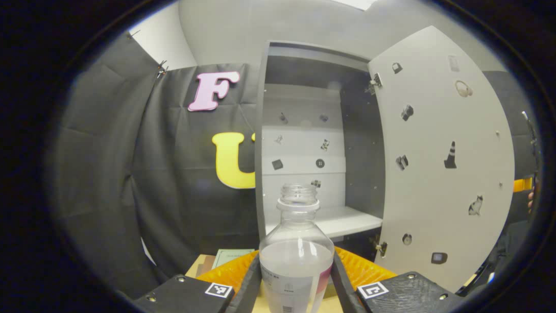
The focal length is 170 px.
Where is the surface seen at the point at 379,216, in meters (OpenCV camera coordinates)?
(0.325, 0.218, 0.417)

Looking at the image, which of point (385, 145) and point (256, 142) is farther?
point (385, 145)

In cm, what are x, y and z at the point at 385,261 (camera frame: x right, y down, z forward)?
(32.7, 37.0, 32.1)

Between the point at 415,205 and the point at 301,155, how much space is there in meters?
0.480

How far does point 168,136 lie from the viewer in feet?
2.559

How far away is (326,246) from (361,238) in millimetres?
567

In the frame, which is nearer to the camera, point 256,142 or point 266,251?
point 266,251

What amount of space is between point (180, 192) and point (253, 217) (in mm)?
415

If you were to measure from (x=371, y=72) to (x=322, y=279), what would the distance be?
24.74 inches

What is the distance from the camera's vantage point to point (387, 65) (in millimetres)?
341

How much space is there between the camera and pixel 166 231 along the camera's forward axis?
0.664 metres

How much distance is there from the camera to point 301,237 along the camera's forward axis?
10.0 centimetres

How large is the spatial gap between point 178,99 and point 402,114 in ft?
3.702

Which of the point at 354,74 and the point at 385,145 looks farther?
the point at 354,74

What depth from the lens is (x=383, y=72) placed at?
0.369m

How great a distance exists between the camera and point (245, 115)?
889 millimetres

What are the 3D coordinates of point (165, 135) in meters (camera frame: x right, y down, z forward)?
(-0.658, -0.153, 0.776)

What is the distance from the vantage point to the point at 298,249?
9.3 cm

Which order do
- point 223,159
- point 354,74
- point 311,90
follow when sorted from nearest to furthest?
point 354,74
point 311,90
point 223,159

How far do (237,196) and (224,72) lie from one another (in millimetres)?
911

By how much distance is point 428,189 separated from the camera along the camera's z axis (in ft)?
0.796

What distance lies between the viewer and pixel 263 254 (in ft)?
0.326

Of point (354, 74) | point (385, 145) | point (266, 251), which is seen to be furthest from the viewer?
point (354, 74)
